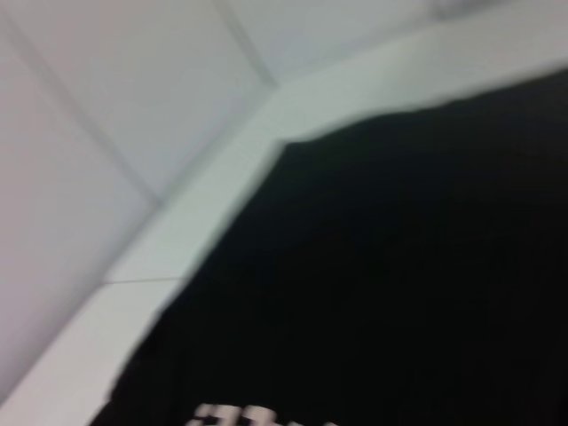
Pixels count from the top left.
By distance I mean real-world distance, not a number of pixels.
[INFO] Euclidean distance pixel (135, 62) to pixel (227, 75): 8 inches
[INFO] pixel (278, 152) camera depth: 33 inches
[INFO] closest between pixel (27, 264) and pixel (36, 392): pixel (36, 392)
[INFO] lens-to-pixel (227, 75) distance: 45 inches
